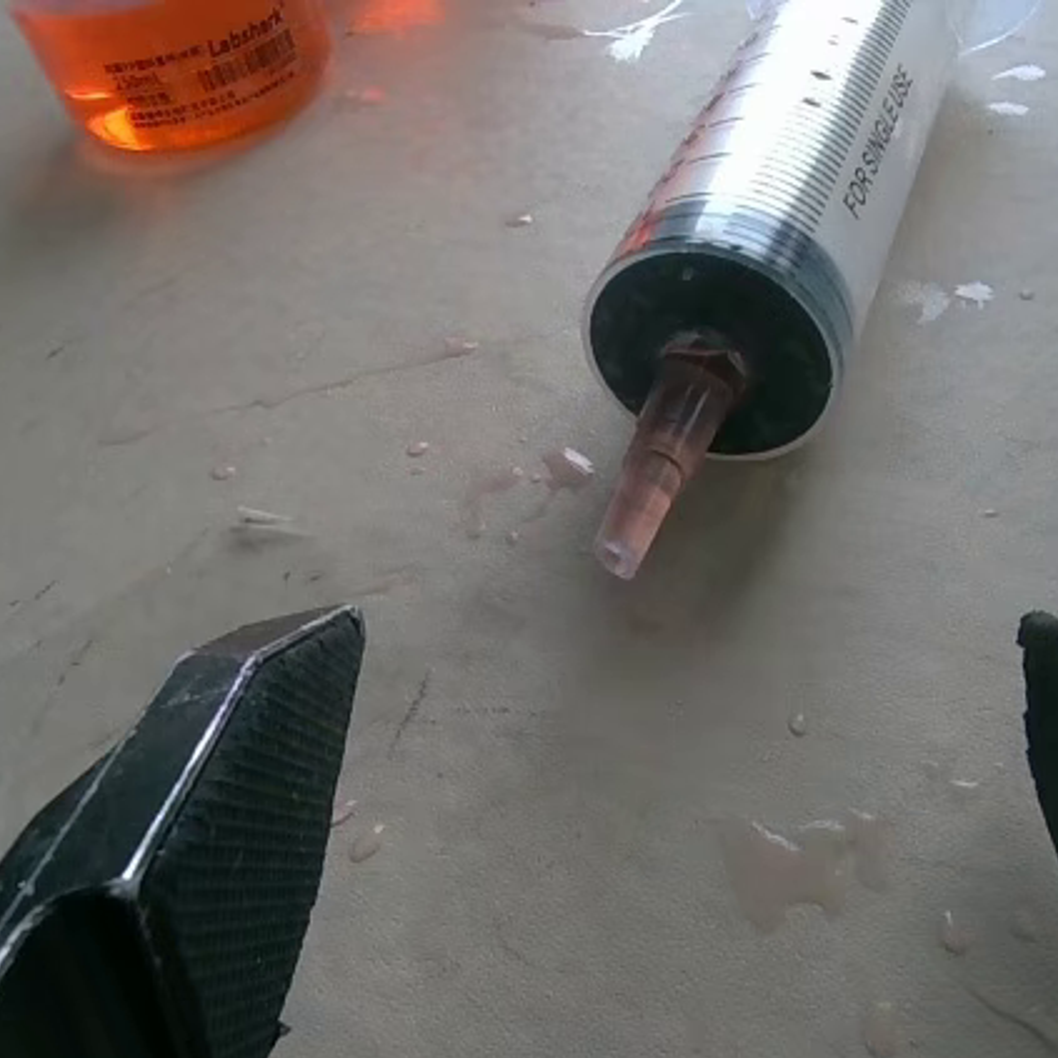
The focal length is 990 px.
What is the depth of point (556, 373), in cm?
16.6
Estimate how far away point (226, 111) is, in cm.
22.3
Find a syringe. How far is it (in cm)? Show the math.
Pixel: (731, 301)
Endpoints: (631, 229), (863, 317)
Span in pixels = sqrt((863 - 631)^2 + (317 - 229)^2) = 248 px
Real span: about 3.4 cm
Depth = focal length * real span / span in pixels = 990 * 3.4 / 248 = 13.6 cm
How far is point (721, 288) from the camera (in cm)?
12.6
